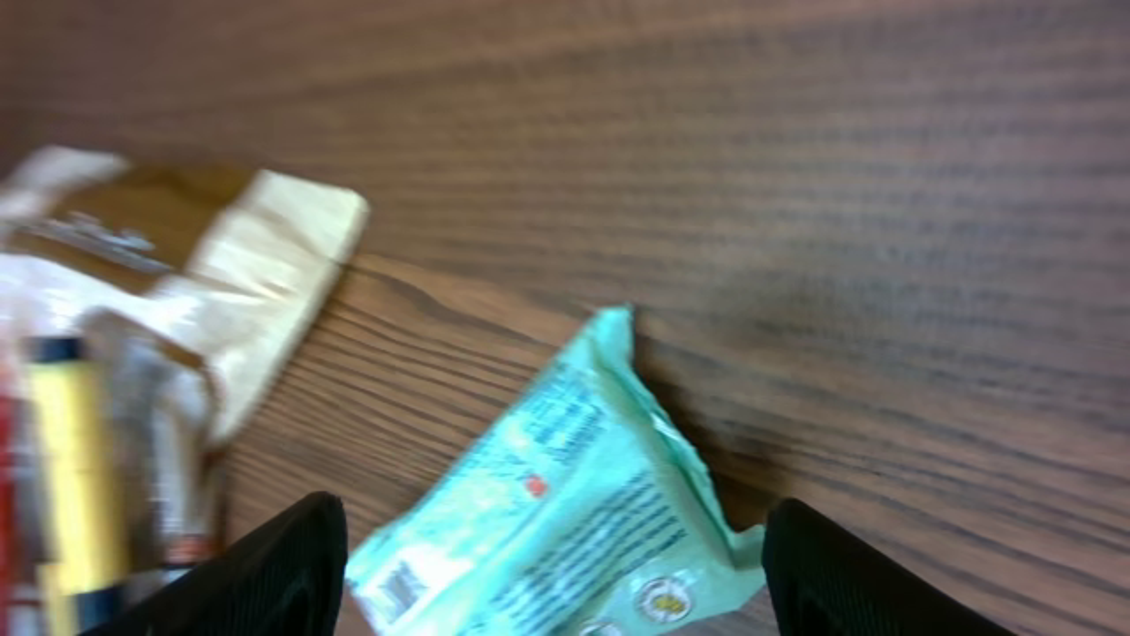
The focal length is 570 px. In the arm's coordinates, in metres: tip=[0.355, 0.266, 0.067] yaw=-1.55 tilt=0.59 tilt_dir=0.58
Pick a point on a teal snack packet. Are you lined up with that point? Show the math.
Teal snack packet: at (567, 537)
Spot straight below the gripper: (624, 472)
Error right in the image ≈ -0.015 m
Error up in the image ≈ -0.018 m
Image right, in the arm's axes = (cos(yaw), sin(yaw)) = (cos(-1.55), sin(-1.55)) = (0.021, -1.000)
Image up, in the arm's axes = (-sin(yaw), cos(yaw)) = (1.000, 0.021)
Move = error right × image right + error up × image up = -0.015 × (0.021, -1.000) + (-0.018) × (1.000, 0.021) = (-0.018, 0.015) m
Goal = tip + move = (0.355, 0.266) + (-0.018, 0.015) = (0.337, 0.281) m
Distance to move = √((-0.018)² + 0.015²) = 0.023 m
Lined up (within 0.02 m)? 0.023 ≥ 0.02, so no
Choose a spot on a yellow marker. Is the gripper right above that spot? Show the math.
Yellow marker: at (83, 495)
Spot straight below the gripper: (624, 472)
Error right in the image ≈ -0.174 m
Error up in the image ≈ -0.017 m
Image right, in the arm's axes = (cos(yaw), sin(yaw)) = (cos(-1.55), sin(-1.55)) = (0.021, -1.000)
Image up, in the arm's axes = (-sin(yaw), cos(yaw)) = (1.000, 0.021)
Move = error right × image right + error up × image up = -0.174 × (0.021, -1.000) + (-0.017) × (1.000, 0.021) = (-0.021, 0.174) m
Goal = tip + move = (0.355, 0.266) + (-0.021, 0.174) = (0.334, 0.440) m
Distance to move = √((-0.021)² + 0.174²) = 0.175 m
Lined up (within 0.02 m)? 0.175 ≥ 0.02, so no
